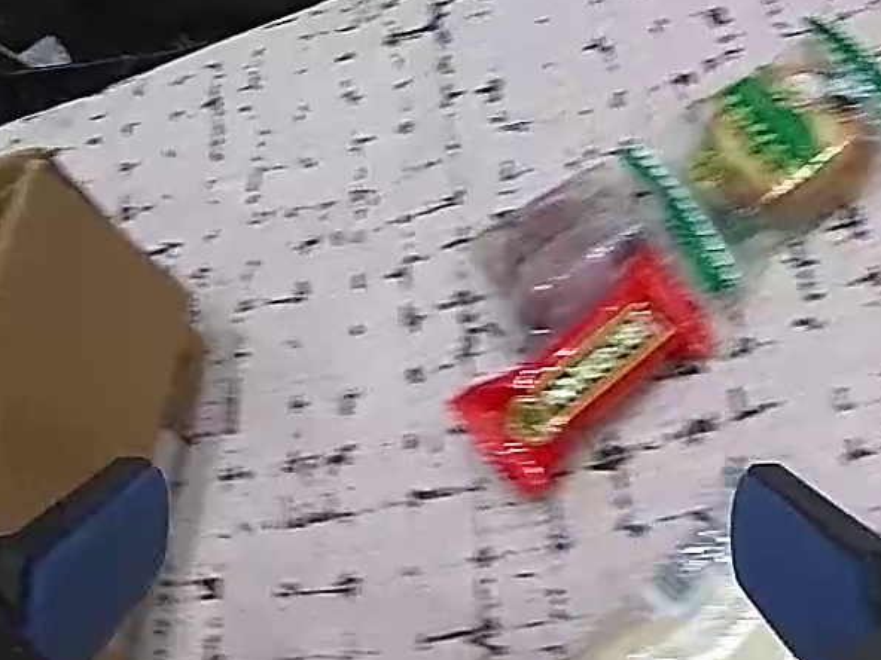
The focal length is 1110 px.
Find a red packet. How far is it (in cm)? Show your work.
Location: (527, 421)
Edge pixels: (485, 455), (689, 291)
Size in the image = sqrt((689 - 485)^2 + (455 - 291)^2) = 262 px
Actual size: about 7.2 cm
Distance = focal length * actual size / size in the image = 1110 * 7.2 / 262 = 30.5 cm
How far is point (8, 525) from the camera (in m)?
0.261
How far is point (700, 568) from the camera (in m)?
0.241
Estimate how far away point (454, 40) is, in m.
0.418
